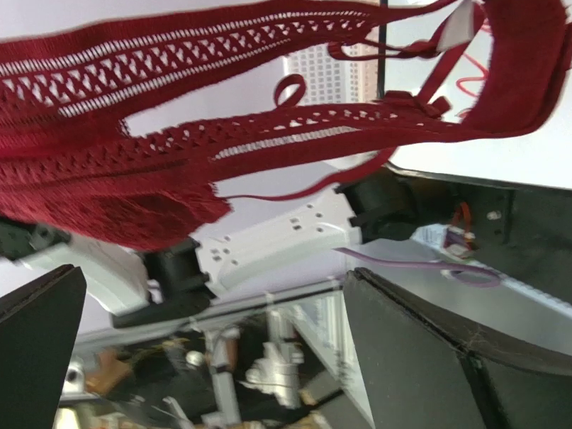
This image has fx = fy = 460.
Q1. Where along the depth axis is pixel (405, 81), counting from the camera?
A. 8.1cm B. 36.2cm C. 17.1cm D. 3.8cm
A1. B

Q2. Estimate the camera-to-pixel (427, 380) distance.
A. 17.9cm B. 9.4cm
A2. B

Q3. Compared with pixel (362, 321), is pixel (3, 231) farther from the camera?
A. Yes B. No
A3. A

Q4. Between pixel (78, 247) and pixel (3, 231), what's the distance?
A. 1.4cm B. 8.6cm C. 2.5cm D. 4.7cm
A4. B

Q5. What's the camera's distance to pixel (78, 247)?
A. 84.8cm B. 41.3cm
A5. B

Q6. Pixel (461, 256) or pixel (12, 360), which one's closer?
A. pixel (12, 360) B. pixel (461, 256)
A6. A

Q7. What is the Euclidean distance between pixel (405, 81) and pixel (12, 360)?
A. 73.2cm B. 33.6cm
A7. B

